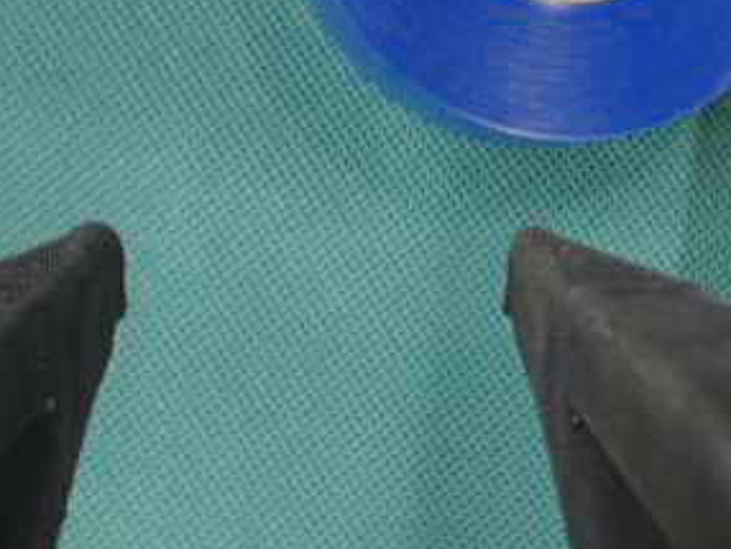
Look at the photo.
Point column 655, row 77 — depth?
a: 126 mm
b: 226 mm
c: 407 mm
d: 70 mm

b

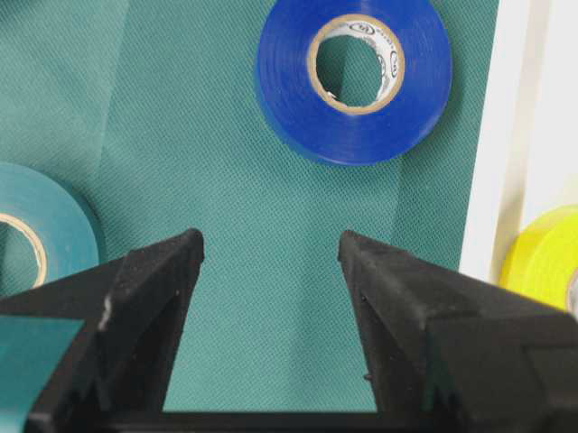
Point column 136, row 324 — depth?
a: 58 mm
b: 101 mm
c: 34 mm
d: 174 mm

b

